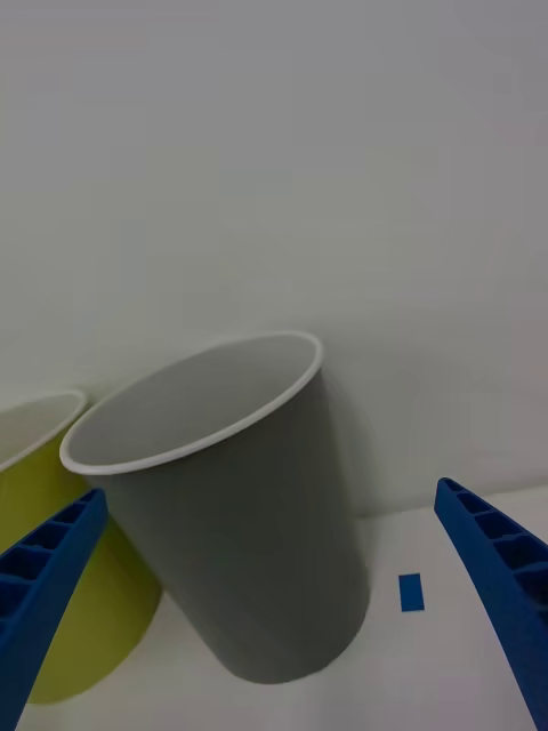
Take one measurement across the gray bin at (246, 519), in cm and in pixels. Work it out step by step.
True span ~ 26.6 cm
Opposite edges: (182, 360), (247, 680)
Span in the image = sqrt((247 - 182)**2 + (680 - 360)**2) = 327 px
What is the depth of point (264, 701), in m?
0.331
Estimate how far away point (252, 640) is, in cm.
33.1
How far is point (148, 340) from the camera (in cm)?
43.8
